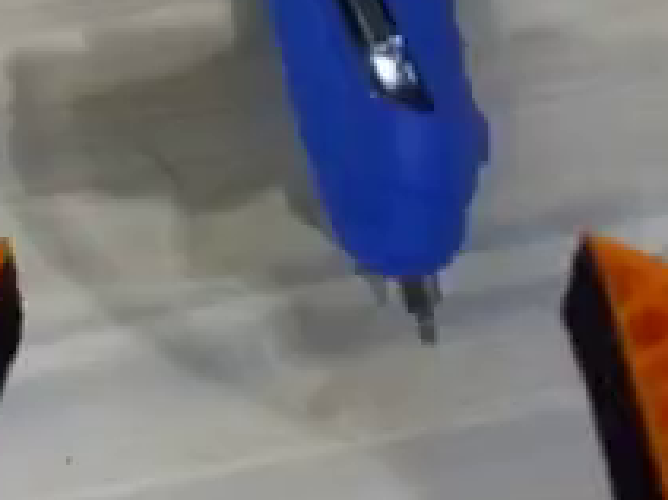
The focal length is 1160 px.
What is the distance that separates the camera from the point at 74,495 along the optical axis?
359mm

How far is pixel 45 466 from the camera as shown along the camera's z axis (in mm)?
354

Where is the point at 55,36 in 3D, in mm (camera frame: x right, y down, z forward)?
(-76, -58, 310)

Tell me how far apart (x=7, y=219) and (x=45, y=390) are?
0.180 ft

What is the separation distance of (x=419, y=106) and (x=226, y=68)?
6.3cm

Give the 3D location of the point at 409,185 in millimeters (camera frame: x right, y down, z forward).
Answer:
(19, -16, 292)

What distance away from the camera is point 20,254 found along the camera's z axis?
1.077 feet

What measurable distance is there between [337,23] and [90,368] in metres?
0.135

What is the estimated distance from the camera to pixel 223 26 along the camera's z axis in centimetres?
31.5

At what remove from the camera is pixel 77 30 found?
0.310 meters

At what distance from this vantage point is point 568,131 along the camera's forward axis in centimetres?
33.8

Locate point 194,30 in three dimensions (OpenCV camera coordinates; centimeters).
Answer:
(-3.8, -6.1, 31.4)

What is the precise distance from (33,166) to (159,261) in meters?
0.046

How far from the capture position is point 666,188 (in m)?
0.348

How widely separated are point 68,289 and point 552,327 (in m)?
0.147

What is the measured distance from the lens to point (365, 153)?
0.946ft

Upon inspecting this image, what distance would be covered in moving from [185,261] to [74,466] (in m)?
0.076

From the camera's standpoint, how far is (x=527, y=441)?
14.65 inches
